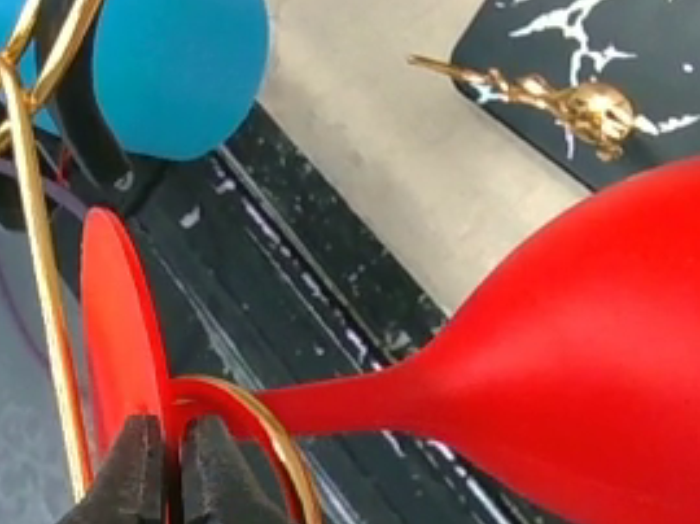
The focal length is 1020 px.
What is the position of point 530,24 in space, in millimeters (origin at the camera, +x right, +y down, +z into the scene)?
(70, -95, 430)

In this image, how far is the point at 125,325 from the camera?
151 mm

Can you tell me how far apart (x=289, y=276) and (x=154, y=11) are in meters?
0.20

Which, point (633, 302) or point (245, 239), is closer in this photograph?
point (633, 302)

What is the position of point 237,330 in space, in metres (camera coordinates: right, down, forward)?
(-0.060, 0.036, 0.531)

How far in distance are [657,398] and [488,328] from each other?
0.102 feet

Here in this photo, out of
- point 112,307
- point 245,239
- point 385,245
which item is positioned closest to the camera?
point 112,307

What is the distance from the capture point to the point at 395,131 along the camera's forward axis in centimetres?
48.6

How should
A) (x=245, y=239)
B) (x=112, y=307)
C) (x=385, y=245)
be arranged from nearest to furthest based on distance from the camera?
(x=112, y=307)
(x=385, y=245)
(x=245, y=239)

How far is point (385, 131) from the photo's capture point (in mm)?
490

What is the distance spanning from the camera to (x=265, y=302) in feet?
1.72

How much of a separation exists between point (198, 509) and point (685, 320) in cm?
10.2

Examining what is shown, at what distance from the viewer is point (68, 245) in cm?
59.2

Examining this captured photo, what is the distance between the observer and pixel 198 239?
1.799ft

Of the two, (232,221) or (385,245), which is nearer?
(385,245)

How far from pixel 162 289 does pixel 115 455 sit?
1.463 feet

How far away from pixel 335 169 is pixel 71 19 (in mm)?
308

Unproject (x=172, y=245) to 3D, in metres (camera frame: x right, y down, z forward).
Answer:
(-0.098, -0.009, 0.557)

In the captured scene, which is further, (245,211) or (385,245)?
(245,211)

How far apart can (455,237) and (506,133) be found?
5.0cm

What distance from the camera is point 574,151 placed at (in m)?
0.42

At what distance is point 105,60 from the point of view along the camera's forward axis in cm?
33.1

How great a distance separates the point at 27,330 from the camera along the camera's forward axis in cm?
61.9
